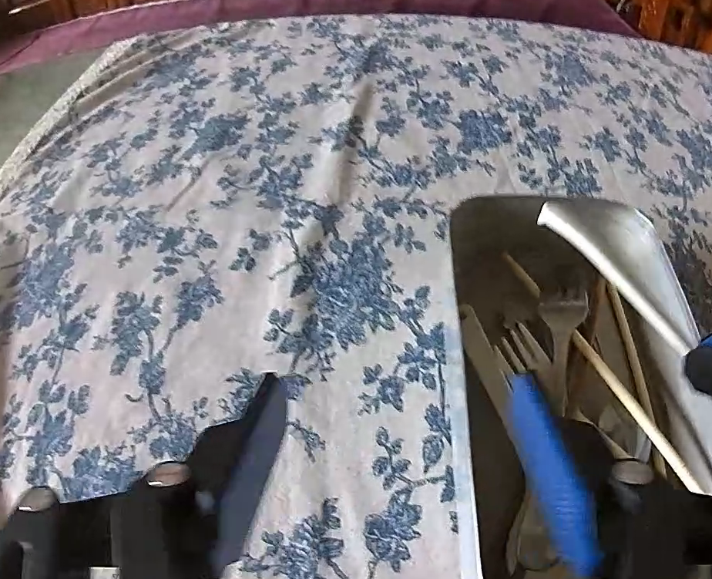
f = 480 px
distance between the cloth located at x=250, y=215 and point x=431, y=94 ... 217 mm
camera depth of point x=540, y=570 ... 160 mm
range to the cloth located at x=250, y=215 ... 324 mm
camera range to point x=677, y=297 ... 202 mm
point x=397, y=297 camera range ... 276 mm
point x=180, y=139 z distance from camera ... 392 mm
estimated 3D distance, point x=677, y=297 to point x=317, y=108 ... 334 mm
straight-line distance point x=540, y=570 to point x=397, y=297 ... 169 mm
